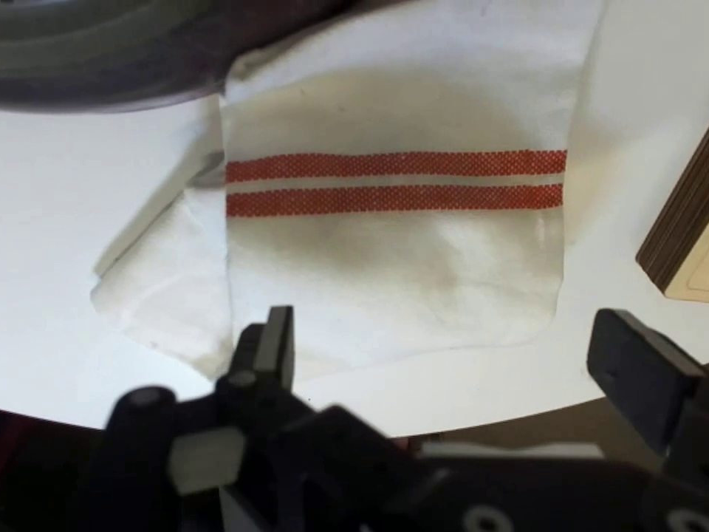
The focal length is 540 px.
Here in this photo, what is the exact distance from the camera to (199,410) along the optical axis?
0.111m

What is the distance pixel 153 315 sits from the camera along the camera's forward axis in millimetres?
272

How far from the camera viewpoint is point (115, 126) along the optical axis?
228mm

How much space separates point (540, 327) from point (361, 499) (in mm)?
187

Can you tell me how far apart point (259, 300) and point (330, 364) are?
0.078m

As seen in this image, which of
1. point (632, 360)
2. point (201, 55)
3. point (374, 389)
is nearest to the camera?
point (632, 360)

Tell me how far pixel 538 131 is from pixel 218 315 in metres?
0.174

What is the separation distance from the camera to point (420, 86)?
8.12 inches

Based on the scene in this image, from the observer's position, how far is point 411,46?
0.195 meters

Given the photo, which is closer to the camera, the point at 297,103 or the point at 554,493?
the point at 554,493

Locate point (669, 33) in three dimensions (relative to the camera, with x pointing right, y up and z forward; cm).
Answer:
(12.1, 9.0, 21.3)

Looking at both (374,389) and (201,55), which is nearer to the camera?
(201,55)

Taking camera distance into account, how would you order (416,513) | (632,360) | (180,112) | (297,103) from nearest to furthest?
(416,513)
(632,360)
(297,103)
(180,112)

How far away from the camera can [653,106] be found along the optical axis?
0.231 meters

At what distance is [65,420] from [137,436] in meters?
0.308

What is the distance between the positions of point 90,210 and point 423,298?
16.2cm

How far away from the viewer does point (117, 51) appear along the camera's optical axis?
0.510 feet

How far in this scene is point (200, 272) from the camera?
258 mm

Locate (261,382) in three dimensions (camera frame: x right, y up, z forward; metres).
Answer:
(-0.020, -0.025, 0.114)

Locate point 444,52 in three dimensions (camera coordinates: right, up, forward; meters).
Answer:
(0.033, 0.078, 0.198)

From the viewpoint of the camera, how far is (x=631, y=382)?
0.141 m

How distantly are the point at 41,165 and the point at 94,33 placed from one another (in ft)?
0.380

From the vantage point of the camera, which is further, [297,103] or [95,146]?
[95,146]
